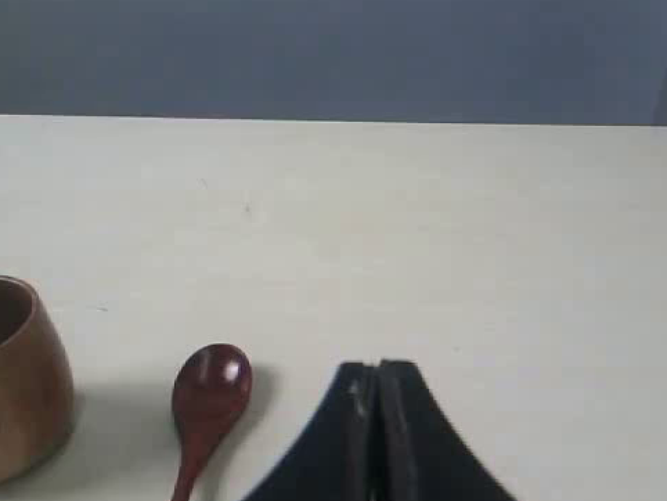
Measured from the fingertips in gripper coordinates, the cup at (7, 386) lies 15.4cm left, 9.0cm down and 14.6cm forward.
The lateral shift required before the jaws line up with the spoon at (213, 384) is 8.5cm left.
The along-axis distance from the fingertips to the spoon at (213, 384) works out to 20.6cm.
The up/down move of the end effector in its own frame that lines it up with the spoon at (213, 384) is 12.9cm down.
